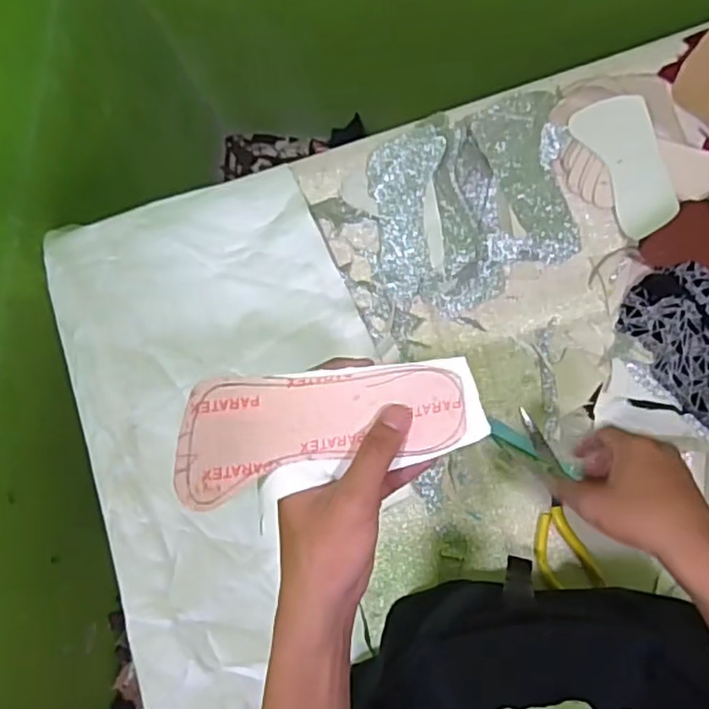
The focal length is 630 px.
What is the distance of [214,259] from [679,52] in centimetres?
56.0

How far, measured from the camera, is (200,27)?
132.6cm

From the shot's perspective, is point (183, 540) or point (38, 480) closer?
point (183, 540)

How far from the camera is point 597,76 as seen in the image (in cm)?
74.7

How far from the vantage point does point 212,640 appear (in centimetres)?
65.8

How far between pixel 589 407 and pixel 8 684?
99.4cm

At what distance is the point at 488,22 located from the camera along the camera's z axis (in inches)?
53.36

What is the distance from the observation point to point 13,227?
98.6cm

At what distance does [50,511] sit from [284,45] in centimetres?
100.9

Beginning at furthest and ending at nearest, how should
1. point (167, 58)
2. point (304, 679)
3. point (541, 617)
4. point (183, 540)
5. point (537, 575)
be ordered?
point (167, 58), point (183, 540), point (537, 575), point (541, 617), point (304, 679)

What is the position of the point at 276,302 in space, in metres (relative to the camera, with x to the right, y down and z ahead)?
(-0.088, -0.049, 0.753)

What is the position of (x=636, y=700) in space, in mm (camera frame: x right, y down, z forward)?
(153, 188, 308)

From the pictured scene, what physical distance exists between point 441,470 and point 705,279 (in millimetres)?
332

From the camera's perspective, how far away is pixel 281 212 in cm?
78.0

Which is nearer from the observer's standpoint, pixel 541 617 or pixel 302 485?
pixel 302 485

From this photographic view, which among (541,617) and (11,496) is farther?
(11,496)

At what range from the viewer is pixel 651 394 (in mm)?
655

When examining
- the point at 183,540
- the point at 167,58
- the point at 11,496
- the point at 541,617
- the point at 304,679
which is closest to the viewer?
the point at 304,679

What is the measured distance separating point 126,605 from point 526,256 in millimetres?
590

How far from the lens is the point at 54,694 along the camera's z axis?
108.0 cm

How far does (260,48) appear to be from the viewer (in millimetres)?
1393

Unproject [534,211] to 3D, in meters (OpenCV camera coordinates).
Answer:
(0.198, -0.145, 0.722)

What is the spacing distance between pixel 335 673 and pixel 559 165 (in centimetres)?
60.1
